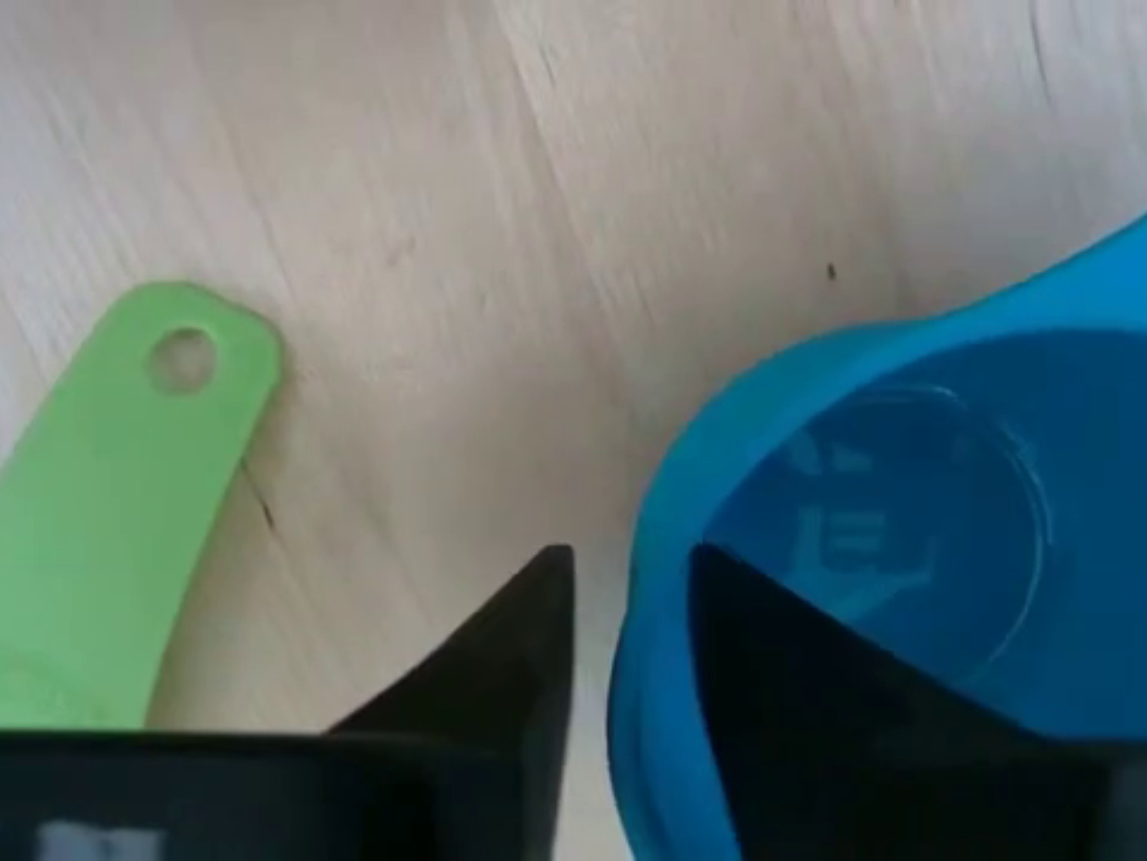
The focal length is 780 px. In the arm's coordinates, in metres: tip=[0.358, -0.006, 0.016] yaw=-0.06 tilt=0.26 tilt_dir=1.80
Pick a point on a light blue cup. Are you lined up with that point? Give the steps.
Light blue cup: pixel (1009, 469)
Where the gripper would land: (627, 533)
Gap right in the picture: about 0.061 m
Gap up in the picture: about 0.012 m
Picture right, in the arm's axes = (cos(yaw), sin(yaw)) = (cos(-0.06), sin(-0.06)) = (0.998, -0.060)
Picture up, in the arm's axes = (-sin(yaw), cos(yaw)) = (0.060, 0.998)
Move = gap right * picture right + gap up * picture up = 0.061 * (0.998, -0.060) + 0.012 * (0.060, 0.998) = (0.062, 0.008) m
Goal = tip + move = (0.358, -0.006) + (0.062, 0.008) = (0.420, 0.002) m
Length of the move = sqrt(0.062^2 + 0.008^2) = 0.063 m
Lined up (within 0.02 m)? 0.063 >= 0.02, so no
